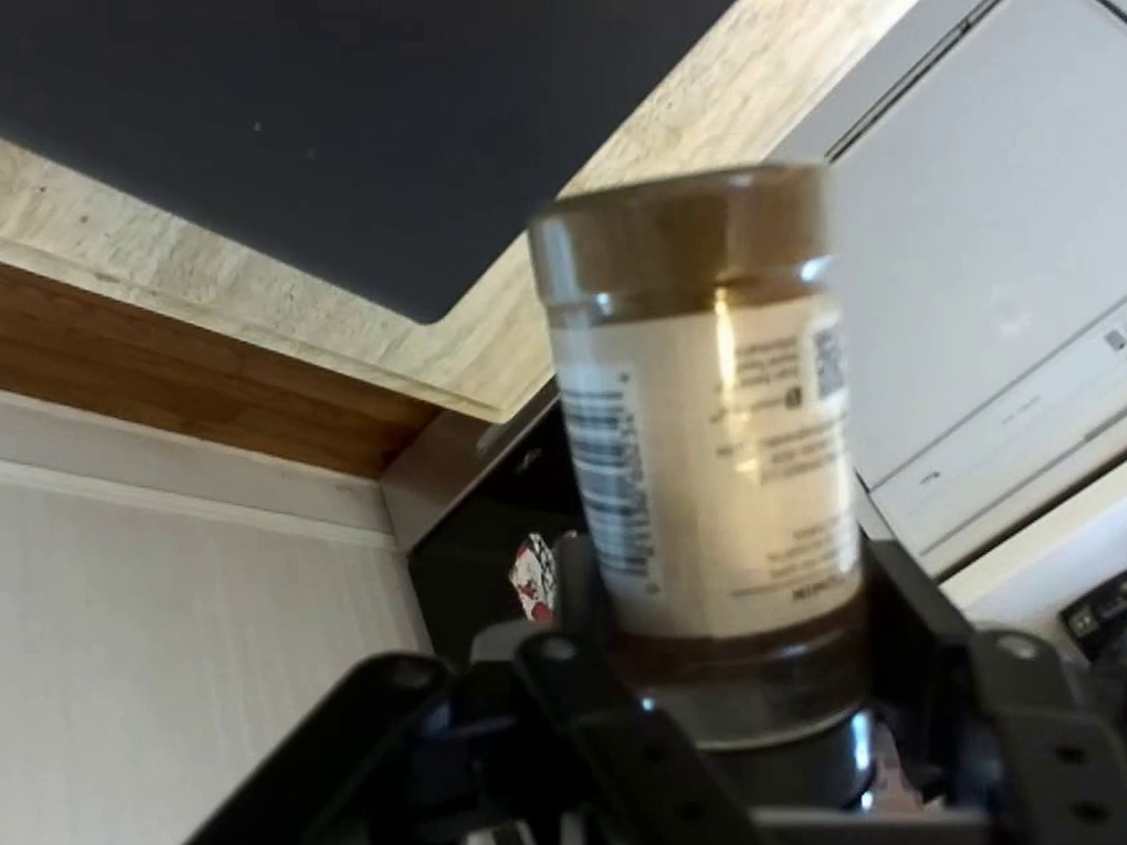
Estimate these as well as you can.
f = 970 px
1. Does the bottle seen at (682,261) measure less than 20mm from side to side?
no
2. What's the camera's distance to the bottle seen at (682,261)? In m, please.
Close to 0.124m.
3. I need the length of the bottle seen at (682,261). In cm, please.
7.9cm end to end.
